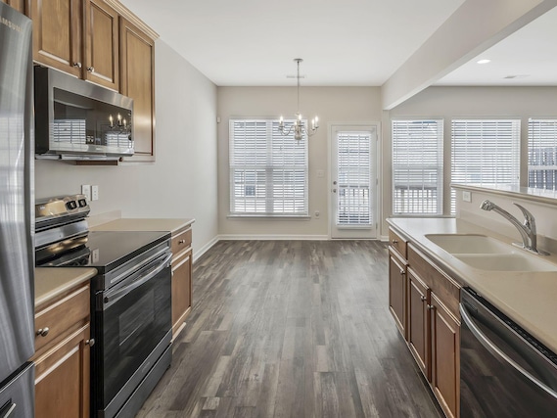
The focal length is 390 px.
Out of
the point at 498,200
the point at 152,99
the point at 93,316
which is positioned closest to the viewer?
the point at 93,316

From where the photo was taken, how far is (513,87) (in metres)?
6.52

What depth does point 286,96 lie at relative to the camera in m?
6.80

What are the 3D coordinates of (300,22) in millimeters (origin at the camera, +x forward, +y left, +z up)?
(3783, -211, 1821)

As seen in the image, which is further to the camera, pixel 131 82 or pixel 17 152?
pixel 131 82

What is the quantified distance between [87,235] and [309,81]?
484 cm

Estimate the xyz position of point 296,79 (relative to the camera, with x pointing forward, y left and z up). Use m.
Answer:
(6.30, -0.29, 2.10)

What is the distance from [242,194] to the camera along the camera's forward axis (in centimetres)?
698

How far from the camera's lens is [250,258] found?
18.2 feet

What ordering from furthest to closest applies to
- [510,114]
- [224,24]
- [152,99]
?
[510,114] → [224,24] → [152,99]

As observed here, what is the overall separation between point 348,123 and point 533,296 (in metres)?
5.78

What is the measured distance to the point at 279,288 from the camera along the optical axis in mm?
4192

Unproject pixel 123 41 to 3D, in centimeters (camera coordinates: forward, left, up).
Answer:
(278, 109, 119)

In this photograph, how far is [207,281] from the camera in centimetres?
447

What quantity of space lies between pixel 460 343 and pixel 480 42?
8.35 feet

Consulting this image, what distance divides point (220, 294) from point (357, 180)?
12.3 feet

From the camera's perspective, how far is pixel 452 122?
21.7 feet

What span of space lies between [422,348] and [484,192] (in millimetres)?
1237

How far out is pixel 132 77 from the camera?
9.55ft

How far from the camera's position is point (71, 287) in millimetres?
1497

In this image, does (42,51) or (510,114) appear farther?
(510,114)

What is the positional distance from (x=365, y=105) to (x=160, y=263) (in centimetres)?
542

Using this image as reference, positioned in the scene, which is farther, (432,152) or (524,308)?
(432,152)
